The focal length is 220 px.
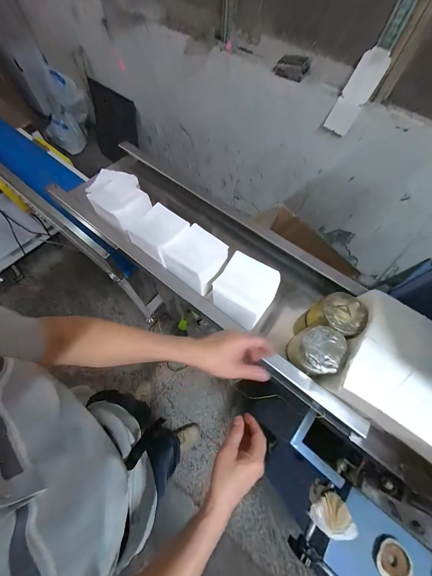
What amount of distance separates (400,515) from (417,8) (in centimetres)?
144.2

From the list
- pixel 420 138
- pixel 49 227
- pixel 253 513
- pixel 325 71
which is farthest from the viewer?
pixel 49 227

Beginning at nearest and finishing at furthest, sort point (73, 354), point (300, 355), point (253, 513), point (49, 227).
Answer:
point (73, 354) → point (300, 355) → point (253, 513) → point (49, 227)

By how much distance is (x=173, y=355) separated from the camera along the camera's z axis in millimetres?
359

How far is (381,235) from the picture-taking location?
1.203 meters

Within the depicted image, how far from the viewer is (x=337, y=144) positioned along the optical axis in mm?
1035

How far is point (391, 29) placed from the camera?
0.768 meters

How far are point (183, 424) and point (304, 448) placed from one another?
35.54 inches

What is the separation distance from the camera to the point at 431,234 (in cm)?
104.2

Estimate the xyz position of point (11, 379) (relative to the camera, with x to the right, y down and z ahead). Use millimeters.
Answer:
(-239, 108, 261)

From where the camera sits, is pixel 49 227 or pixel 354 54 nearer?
pixel 354 54

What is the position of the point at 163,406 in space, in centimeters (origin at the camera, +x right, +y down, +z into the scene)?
(-30.7, 69.9, 131.5)

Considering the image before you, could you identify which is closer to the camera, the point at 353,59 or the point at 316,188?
the point at 353,59

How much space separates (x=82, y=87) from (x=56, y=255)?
1369 millimetres

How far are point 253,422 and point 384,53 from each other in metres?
1.288

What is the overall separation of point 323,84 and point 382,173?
1.631ft

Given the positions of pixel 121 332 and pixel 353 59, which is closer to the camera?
pixel 121 332

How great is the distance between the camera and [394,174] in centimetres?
103.1

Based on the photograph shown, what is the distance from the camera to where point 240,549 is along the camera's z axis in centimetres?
109.1

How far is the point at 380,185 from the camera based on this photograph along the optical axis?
1093mm

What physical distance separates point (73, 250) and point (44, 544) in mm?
1747

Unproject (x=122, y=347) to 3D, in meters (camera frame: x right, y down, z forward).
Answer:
(-0.150, 0.095, 0.358)

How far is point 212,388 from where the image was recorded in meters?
1.322
